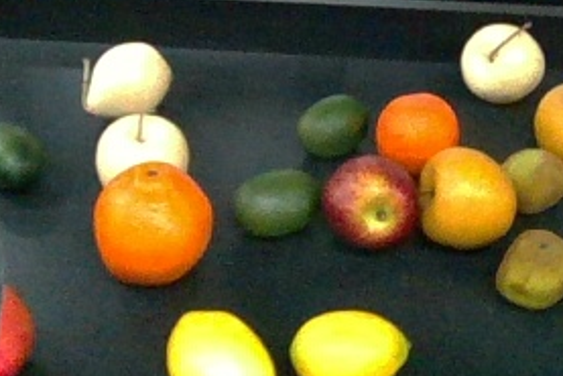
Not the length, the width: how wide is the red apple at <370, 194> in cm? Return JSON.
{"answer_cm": 8.0}
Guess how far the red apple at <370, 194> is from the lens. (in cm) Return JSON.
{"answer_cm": 67.0}
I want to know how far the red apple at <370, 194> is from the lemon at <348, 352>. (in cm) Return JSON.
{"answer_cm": 14.9}
